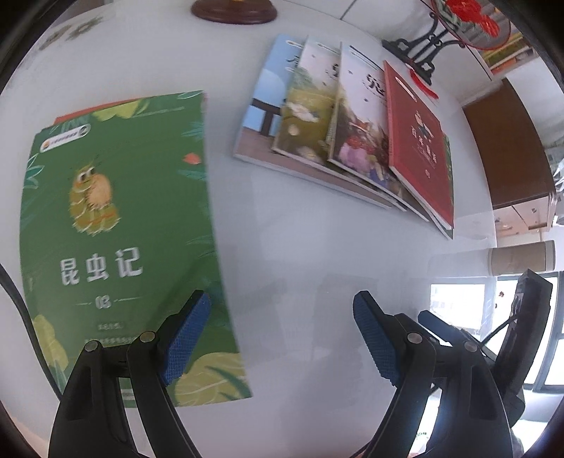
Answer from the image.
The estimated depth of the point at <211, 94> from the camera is 16 centimeters.
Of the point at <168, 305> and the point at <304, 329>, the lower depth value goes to the point at <168, 305>.
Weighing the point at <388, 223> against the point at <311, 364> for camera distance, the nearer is the point at <311, 364>.
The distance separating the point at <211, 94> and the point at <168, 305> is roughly 18 centimeters.
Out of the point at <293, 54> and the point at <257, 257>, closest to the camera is the point at <257, 257>.
